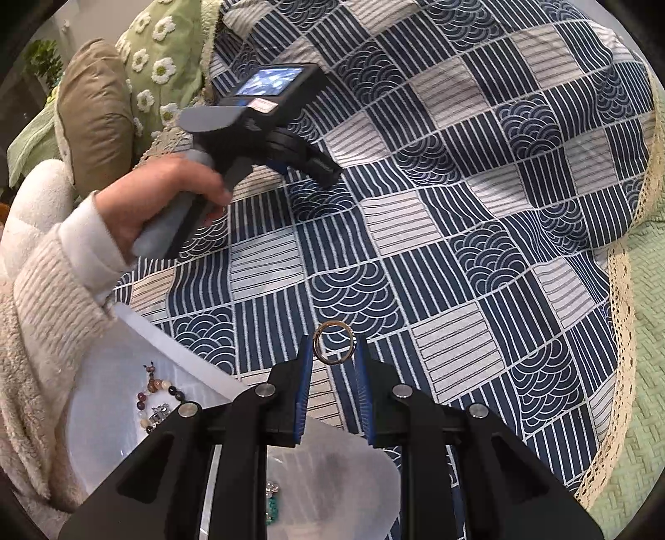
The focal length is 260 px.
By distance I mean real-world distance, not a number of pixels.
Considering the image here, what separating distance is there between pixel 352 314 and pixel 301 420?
0.15 m

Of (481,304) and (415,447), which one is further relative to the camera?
(481,304)

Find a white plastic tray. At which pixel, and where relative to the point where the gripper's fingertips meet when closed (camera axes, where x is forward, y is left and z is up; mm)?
[137,332], offset (27, 153, -8)

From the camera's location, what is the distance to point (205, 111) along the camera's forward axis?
0.15 metres

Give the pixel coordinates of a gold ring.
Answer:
[335,342]

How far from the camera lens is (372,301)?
0.742 ft

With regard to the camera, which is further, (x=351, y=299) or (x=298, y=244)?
(x=298, y=244)

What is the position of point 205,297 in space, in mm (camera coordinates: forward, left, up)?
(242, 130, -21)

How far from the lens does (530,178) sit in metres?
0.23

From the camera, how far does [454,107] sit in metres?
0.23

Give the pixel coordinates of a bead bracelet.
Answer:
[156,395]

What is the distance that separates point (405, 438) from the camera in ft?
0.21

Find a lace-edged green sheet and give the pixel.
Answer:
(632, 332)

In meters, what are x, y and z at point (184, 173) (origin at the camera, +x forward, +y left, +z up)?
(0.143, 0.100, 0.070)

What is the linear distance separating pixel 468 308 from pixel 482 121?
216mm

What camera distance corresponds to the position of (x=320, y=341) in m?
0.21

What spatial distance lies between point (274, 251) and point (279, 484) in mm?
225

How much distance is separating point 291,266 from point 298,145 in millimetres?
117

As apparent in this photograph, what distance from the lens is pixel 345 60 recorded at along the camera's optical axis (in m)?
0.24

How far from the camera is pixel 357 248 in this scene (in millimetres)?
254

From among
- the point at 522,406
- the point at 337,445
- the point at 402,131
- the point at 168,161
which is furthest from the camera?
the point at 402,131
